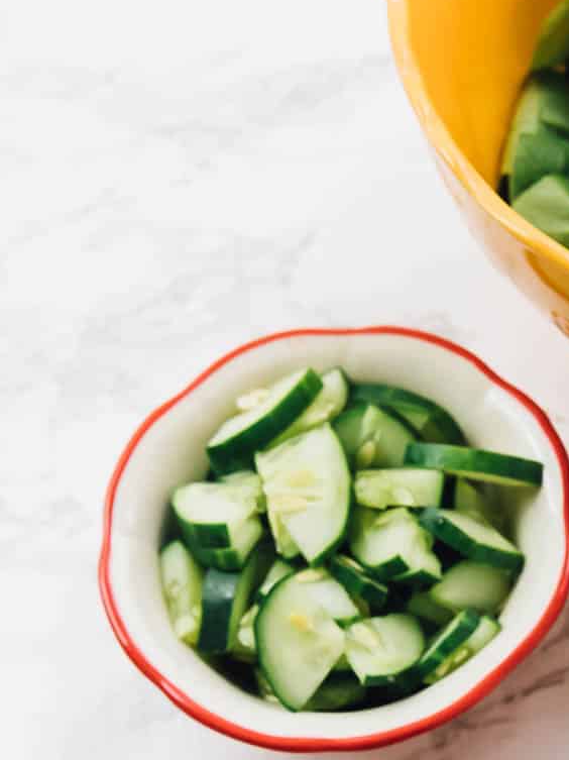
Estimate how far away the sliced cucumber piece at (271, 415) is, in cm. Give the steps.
Endpoints: (210, 470), (313, 370)
Actual size ≈ 3.5 cm
Apparent size = √((313 − 210)² + (470 − 370)²) = 144 px
Focal length ≈ 2510 px
Distance from the camera = focal length × actual size / apparent size = 2510 × 3.5 / 144 = 61.0 cm
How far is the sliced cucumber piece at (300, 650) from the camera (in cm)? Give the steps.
Endpoints: (291, 576), (308, 705)
Actual size ≈ 3.1 cm
Apparent size = √((308 − 291)² + (705 − 576)²) = 130 px
Distance from the camera = focal length × actual size / apparent size = 2510 × 3.1 / 130 = 59.9 cm
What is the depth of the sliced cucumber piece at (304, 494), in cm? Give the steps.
Endpoints: (310, 430), (310, 564)
Actual size ≈ 3.3 cm
Apparent size = 564 − 430 = 134 px
Distance from the camera = focal length × actual size / apparent size = 2510 × 3.3 / 134 = 61.8 cm
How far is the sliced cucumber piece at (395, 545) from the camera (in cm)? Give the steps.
Endpoints: (350, 547), (433, 548)
Actual size ≈ 2.0 cm
Apparent size = √((433 − 350)² + (548 − 547)²) = 83 px
Distance from the camera = focal length × actual size / apparent size = 2510 × 2.0 / 83 = 60.5 cm
